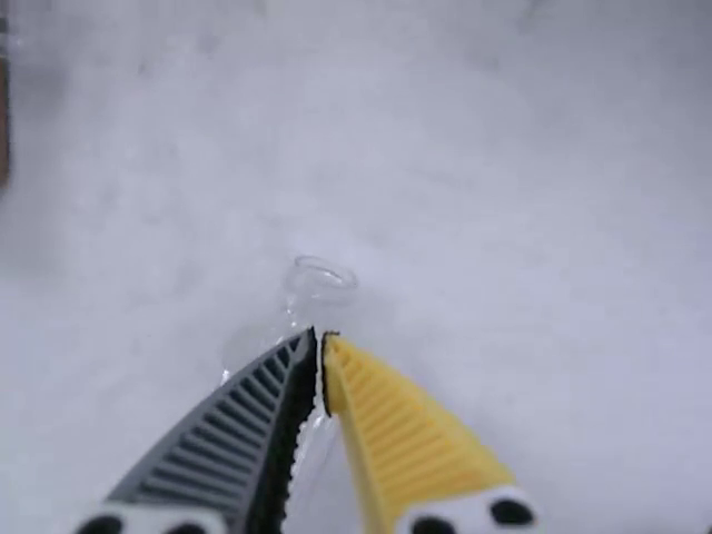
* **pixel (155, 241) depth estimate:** 18 cm.
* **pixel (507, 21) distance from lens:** 13 cm.
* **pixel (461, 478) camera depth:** 9 cm.
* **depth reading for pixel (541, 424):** 15 cm.
